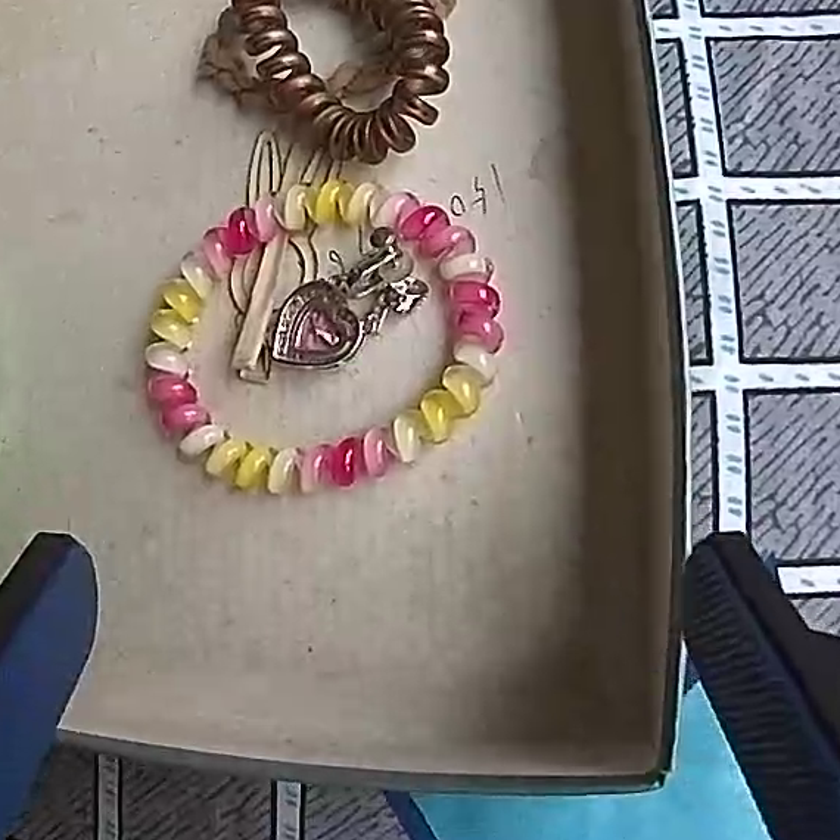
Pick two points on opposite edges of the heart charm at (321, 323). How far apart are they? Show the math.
Physical size ≈ 3.5 cm
Edges: (269, 365), (405, 259)
Size in pixels = √((405 - 269)² + (365 - 259)²) = 172 px
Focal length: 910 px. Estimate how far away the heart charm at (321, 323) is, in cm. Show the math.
Distance = focal length · physical size / size in pixels = 910 · 3.5 / 172 = 18.5 cm
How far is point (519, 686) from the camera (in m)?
0.158
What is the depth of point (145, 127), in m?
0.210
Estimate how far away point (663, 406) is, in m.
0.148
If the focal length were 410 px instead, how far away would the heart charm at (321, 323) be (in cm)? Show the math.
Distance = focal length · physical size / size in pixels = 410 · 3.5 / 172 = 8.3 cm
